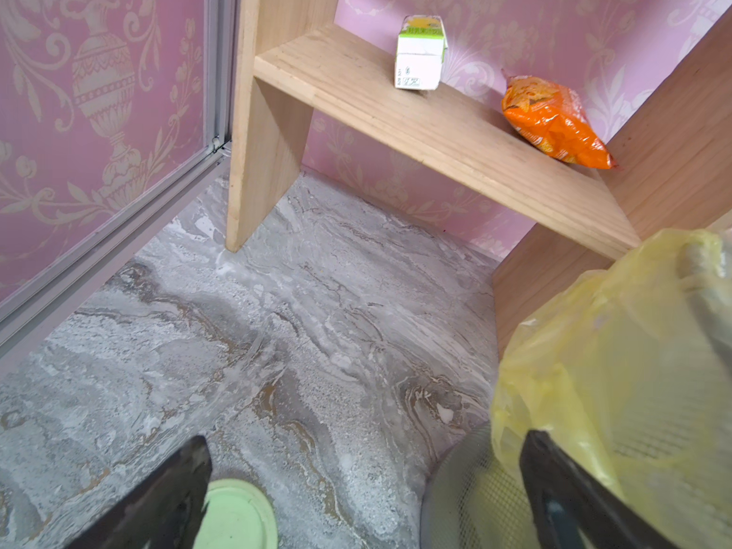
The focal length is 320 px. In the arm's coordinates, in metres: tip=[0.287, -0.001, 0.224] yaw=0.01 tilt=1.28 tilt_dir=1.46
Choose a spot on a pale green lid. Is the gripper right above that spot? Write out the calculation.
Pale green lid: at (239, 521)
Spot straight below the gripper: (260, 544)
Error right in the image ≈ -0.019 m
Error up in the image ≈ 0.012 m
Image right, in the arm's axes = (cos(yaw), sin(yaw)) = (cos(0.01), sin(0.01)) = (1.000, 0.010)
Image up, in the arm's axes = (-sin(yaw), cos(yaw)) = (-0.010, 1.000)
Move = error right × image right + error up × image up = -0.019 × (1.000, 0.010) + 0.012 × (-0.010, 1.000) = (-0.019, 0.012) m
New position = tip + move = (0.287, -0.001) + (-0.019, 0.012) = (0.268, 0.011) m
Distance to move = √((-0.019)² + 0.012²) = 0.022 m
Lined up (within 0.02 m)? 0.022 ≥ 0.02, so no
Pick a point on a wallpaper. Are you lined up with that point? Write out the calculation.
Wallpaper: at (59, 77)
Spot straight below the gripper: (260, 544)
Error right in the image ≈ -0.263 m
Error up in the image ≈ 0.286 m
Image right, in the arm's axes = (cos(yaw), sin(yaw)) = (cos(0.01), sin(0.01)) = (1.000, 0.010)
Image up, in the arm's axes = (-sin(yaw), cos(yaw)) = (-0.010, 1.000)
Move = error right × image right + error up × image up = -0.263 × (1.000, 0.010) + 0.286 × (-0.010, 1.000) = (-0.266, 0.283) m
New position = tip + move = (0.287, -0.001) + (-0.266, 0.283) = (0.021, 0.282) m
Distance to move = √((-0.266)² + 0.283²) = 0.388 m
Lined up (within 0.02 m)? 0.388 ≥ 0.02, so no
